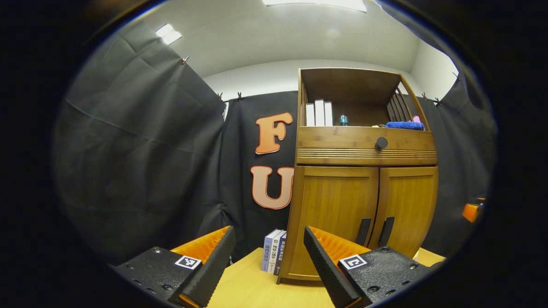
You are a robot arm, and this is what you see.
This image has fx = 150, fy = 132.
How far is the surface at 377,91 from me, looking through this camera in inches? Return JSON. Answer: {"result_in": 25.5}
From the camera, how far is the cabinet at 337,218 in inches? Return JSON. Answer: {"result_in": 15.6}
How far back is the surface at 206,56 relative to the surface at 208,193, as seen by the camera in inches? Return JSON. Answer: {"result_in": 31.0}
Give the depth of the surface at 376,100 relative to the camera. Report lengths in inches. Return JSON. Answer: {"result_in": 28.5}
Nearer to camera: the surface at 250,139, or the surface at 337,230? Return JSON. Answer: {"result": "surface at 337,230"}
How much distance lies between the cabinet at 337,218 and the surface at 208,193, point to point in inches? Return JSON. Answer: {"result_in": 34.7}
How far off is the surface at 215,150 from whoever took this picture in inches? Return JSON. Answer: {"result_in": 43.1}
